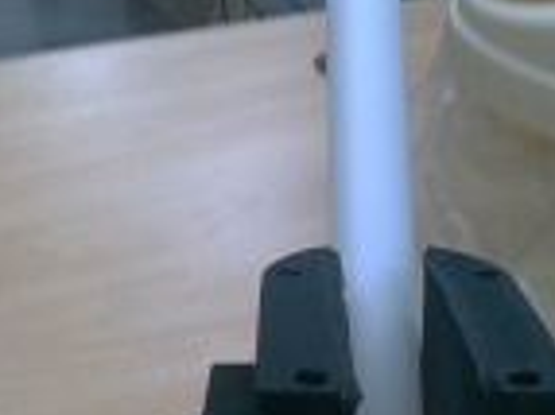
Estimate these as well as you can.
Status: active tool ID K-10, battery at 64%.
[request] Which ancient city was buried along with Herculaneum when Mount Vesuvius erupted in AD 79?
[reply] Pompeii was buried in that eruption.
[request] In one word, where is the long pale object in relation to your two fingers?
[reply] Between
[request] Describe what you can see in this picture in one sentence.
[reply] A long, pale rod-like object runs between two black gripper fingers above a light wood-coloured surface, with part of a cream-coloured object at the upper right.
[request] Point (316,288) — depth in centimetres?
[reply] 9.6
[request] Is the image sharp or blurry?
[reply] The image is rather blurry.
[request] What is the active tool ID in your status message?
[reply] The active tool ID is K-10.
